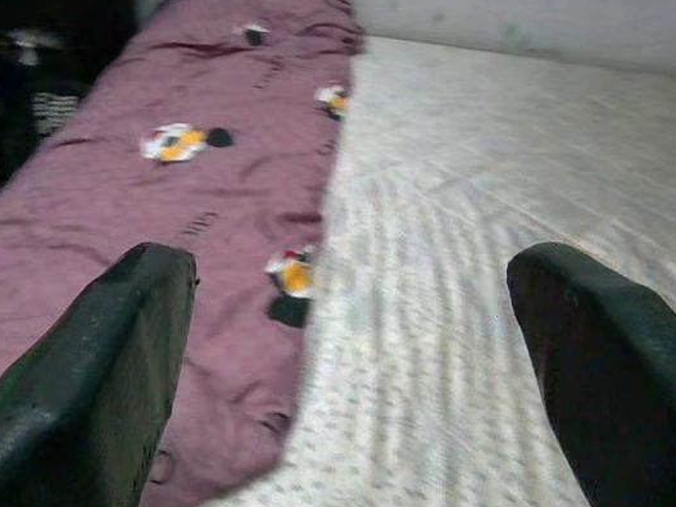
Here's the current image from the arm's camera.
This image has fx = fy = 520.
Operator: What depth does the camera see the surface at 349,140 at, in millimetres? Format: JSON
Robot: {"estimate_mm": 891}
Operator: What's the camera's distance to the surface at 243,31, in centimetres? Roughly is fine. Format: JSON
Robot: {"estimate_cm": 106}
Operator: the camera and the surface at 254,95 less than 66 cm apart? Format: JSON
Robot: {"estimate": false}
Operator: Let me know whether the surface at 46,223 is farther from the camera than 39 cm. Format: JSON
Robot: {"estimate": true}
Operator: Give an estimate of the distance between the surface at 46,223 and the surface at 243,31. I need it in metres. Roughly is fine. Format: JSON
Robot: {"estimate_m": 0.64}
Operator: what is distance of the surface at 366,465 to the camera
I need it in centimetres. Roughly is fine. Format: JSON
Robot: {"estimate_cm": 46}
